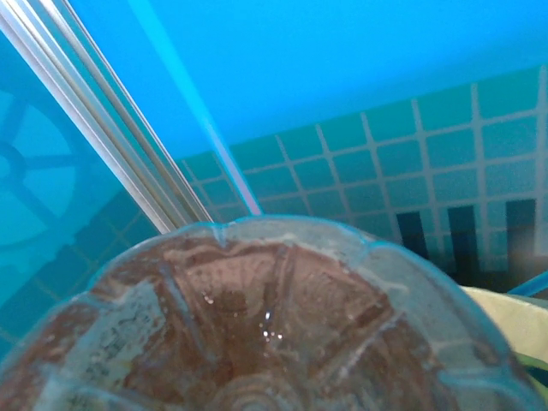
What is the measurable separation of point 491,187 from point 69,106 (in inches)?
14.00

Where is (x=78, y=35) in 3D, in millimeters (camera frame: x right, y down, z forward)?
(-159, -138, 269)

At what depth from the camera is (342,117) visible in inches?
10.46

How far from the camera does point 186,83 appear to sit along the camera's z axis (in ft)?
0.931

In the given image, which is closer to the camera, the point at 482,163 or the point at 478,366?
the point at 478,366

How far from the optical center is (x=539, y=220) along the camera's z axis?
270 millimetres

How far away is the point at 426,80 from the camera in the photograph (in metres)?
0.230

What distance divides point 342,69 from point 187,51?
0.124 metres

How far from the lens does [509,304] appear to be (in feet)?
0.669

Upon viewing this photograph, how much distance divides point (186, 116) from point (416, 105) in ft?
0.641

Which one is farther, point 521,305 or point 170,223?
point 170,223

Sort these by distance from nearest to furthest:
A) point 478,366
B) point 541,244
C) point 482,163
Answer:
1. point 478,366
2. point 482,163
3. point 541,244

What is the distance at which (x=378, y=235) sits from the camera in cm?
33.2

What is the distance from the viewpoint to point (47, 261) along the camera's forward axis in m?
0.261

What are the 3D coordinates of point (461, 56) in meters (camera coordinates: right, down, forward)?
(0.122, -0.097, 0.214)

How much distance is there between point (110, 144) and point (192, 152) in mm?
74

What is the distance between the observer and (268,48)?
0.247 meters
